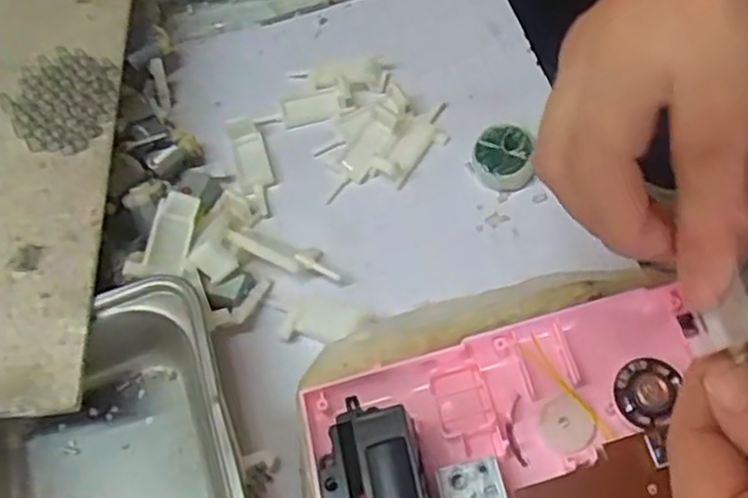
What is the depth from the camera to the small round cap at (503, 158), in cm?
38.0
